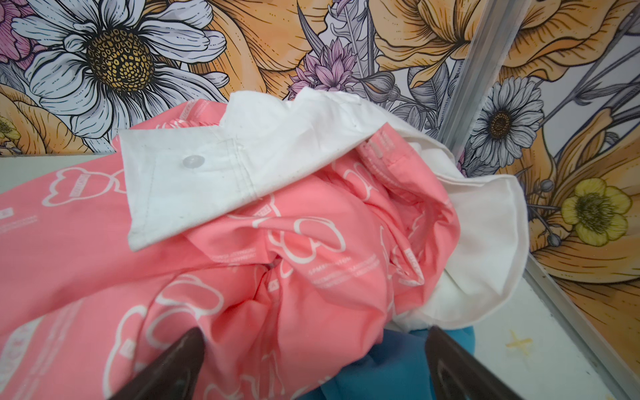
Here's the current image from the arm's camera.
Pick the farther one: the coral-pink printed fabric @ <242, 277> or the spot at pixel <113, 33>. The spot at pixel <113, 33> is more distant.
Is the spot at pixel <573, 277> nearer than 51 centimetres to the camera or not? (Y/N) Y
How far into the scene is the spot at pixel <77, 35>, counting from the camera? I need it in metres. The spot at pixel <77, 35> sits about 0.330 metres away.
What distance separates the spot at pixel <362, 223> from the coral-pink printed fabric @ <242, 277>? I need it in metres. Estimated: 0.066 metres.
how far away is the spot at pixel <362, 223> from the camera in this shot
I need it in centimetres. Somewhere near 11.4 centimetres.
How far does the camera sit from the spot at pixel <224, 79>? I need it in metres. The spot at pixel <224, 79> sits about 0.374 metres away.
